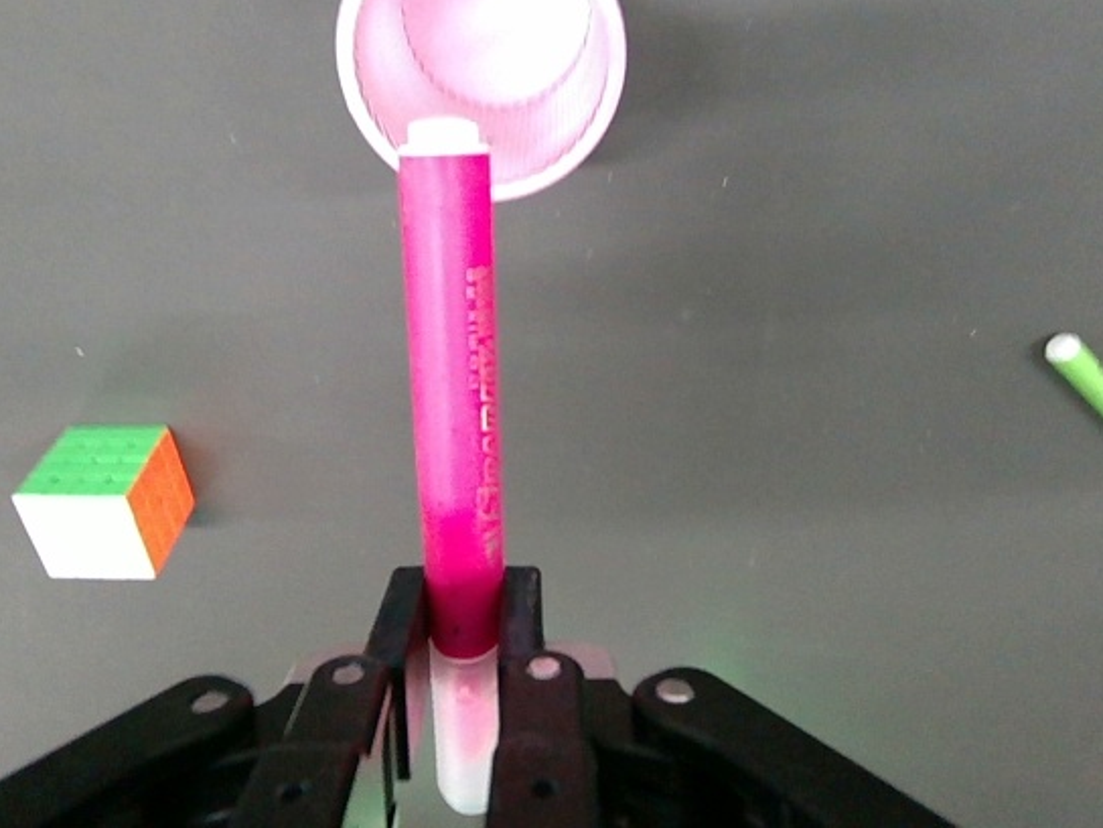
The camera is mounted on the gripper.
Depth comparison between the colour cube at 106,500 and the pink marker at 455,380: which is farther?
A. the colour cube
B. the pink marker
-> A. the colour cube
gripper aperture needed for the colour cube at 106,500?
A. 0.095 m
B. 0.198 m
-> A. 0.095 m
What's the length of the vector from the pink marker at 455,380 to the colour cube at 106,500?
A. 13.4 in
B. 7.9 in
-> A. 13.4 in
